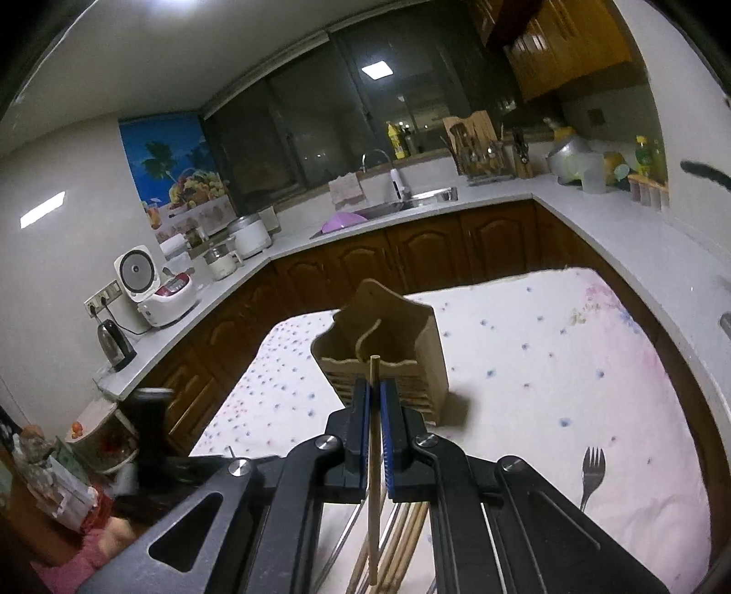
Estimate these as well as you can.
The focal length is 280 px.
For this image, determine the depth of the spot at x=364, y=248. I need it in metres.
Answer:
Estimated at 1.376 metres.
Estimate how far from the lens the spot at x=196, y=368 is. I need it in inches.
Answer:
Maybe 40.6 inches.
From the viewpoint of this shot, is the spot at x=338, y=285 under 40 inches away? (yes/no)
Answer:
no
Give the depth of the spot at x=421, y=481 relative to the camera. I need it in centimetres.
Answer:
Roughly 6.6 centimetres.
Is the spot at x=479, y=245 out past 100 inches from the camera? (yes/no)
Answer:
no
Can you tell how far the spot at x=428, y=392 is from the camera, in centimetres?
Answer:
The spot at x=428, y=392 sits about 30.9 centimetres away.
